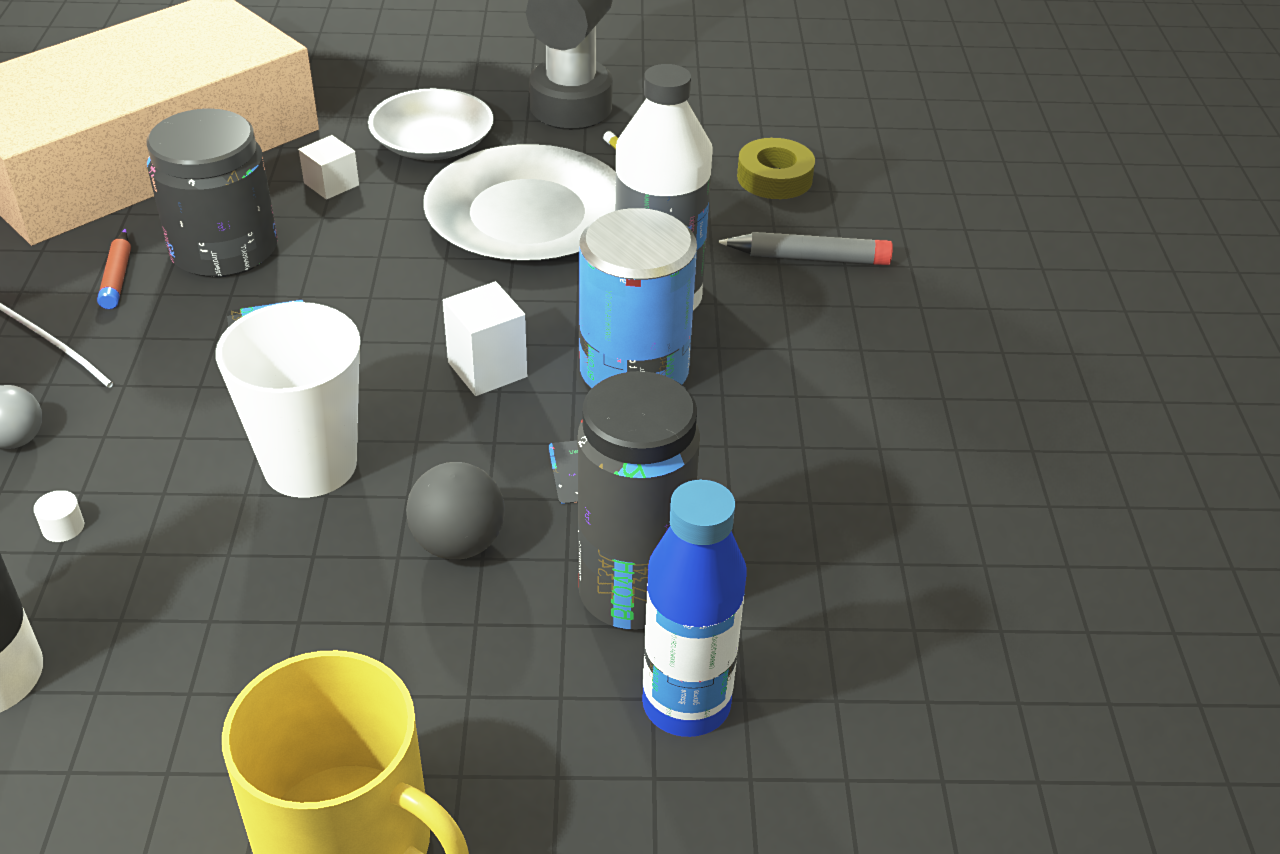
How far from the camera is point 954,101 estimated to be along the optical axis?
1.236 m

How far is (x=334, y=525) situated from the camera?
2.773 ft

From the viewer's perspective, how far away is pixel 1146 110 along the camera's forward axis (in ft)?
4.045

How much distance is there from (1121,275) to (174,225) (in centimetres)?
69.2

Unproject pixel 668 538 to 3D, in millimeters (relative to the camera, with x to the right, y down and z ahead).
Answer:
(14, 53, 669)

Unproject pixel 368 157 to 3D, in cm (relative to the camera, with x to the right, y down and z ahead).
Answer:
(-22.1, -21.9, 114.4)

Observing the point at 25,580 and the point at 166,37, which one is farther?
the point at 166,37

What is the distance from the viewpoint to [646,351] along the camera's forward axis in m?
0.898

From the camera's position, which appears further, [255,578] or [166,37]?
[166,37]

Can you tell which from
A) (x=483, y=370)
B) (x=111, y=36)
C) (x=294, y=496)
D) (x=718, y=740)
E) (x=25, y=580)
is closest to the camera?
(x=718, y=740)

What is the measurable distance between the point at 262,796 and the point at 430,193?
0.589 m

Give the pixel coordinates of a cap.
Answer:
(59, 516)

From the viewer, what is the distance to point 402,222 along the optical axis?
1078 mm

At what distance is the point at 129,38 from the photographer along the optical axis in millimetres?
1125

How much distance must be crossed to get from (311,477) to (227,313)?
0.202 meters

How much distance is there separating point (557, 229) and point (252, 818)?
0.564 meters

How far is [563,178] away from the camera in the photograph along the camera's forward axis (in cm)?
111.7

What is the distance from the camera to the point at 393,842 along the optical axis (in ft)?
2.109
